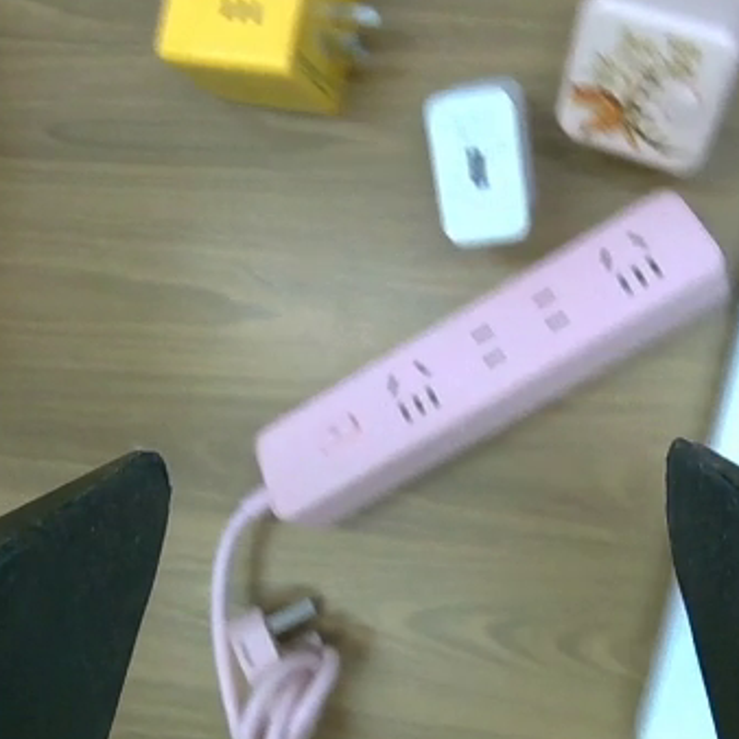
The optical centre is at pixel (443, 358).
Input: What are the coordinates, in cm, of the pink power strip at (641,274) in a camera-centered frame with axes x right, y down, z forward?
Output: 7.4, -3.1, 32.3
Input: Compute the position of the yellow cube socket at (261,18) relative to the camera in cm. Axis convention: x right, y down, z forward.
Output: -7.1, -13.2, 33.3
